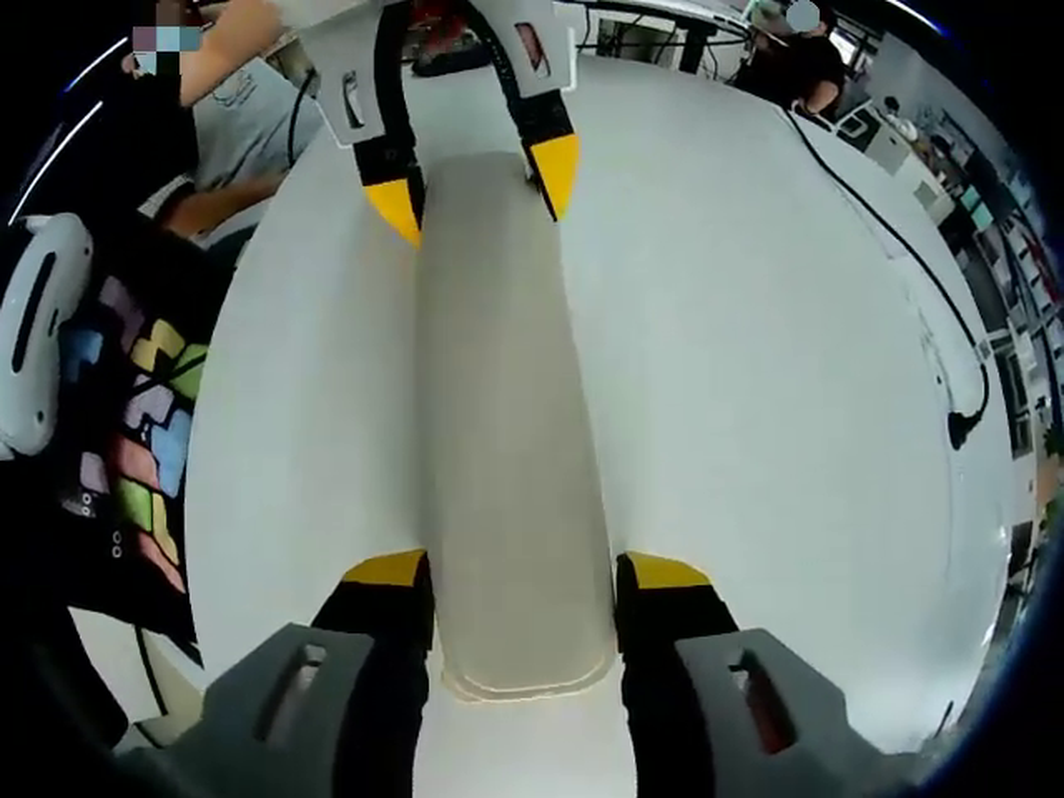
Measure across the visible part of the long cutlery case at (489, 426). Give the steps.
Actual size ≈ 5.3 cm
Edge pixels: (421, 436), (587, 412)
Apparent size = √((587 - 421)² + (436 - 412)²) = 168 px
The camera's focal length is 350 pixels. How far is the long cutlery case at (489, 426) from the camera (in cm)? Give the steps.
Distance = focal length × actual size / apparent size = 350 × 5.3 / 168 = 11.0 cm
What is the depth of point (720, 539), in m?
0.12
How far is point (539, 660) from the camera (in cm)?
8.0
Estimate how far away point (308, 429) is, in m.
0.14
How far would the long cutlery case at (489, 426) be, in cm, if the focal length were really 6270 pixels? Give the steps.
Distance = focal length × actual size / apparent size = 6270 × 5.3 / 168 = 197.8 cm
